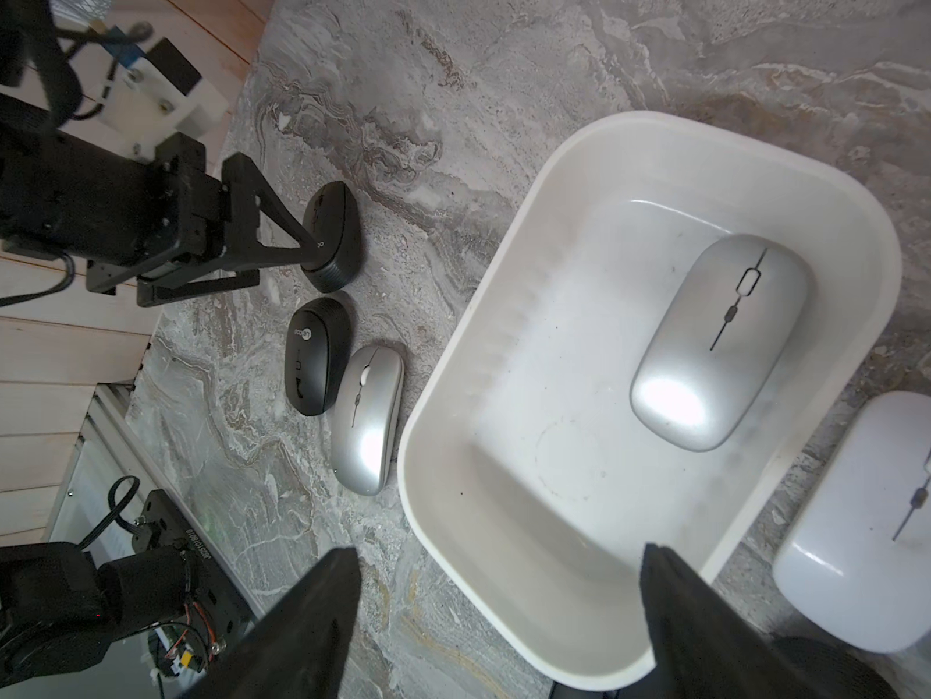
Q1. If someone meant to list the silver mouse at x=729, y=321 and the white mouse at x=892, y=535 from left to right but mistakenly went right to left, which would they name first, the white mouse at x=892, y=535 or the silver mouse at x=729, y=321?
(A) the white mouse (B) the silver mouse
A1. (A) the white mouse

Q2. When the silver mouse at x=729, y=321 is spotted after the black mouse at x=317, y=338 during a straight side-to-side glance across the photo, toward which side, left or right, is the glance moving?
(A) left (B) right
A2. (B) right

Q3. Adding atmospheric haze in post, where far objects fade toward gray, which of the silver mouse at x=729, y=321 or the black mouse at x=317, y=338 would keep more of its original color?
(A) the silver mouse (B) the black mouse
A3. (A) the silver mouse

Q4. Along the image's horizontal, which way should someone push the black mouse at x=317, y=338 to move it toward the white mouse at x=892, y=535, left or right?
(A) right (B) left
A4. (A) right

